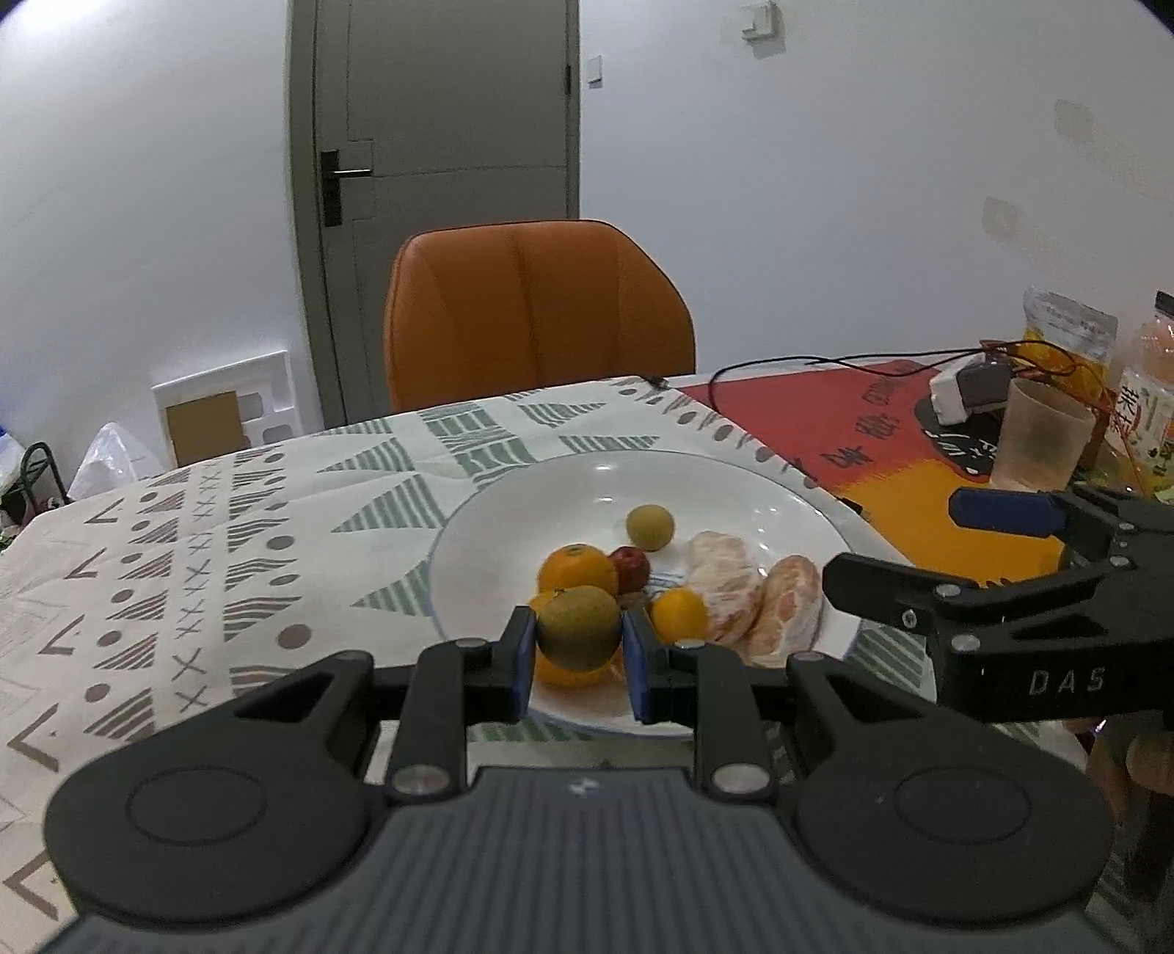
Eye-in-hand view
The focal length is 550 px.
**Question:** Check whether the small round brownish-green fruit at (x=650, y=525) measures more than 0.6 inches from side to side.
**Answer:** yes

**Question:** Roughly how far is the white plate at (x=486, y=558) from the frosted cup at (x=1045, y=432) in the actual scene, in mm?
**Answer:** About 416 millimeters apart.

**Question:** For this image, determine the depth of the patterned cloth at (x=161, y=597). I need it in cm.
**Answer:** Looks like 26.0 centimeters.

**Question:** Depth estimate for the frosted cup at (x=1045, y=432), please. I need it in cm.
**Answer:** The camera is 30.7 centimeters from the frosted cup at (x=1045, y=432).

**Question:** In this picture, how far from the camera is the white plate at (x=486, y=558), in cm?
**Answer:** It's about 27.2 centimeters away.

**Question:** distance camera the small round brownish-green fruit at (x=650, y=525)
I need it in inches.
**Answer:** About 11.8 inches from the camera.

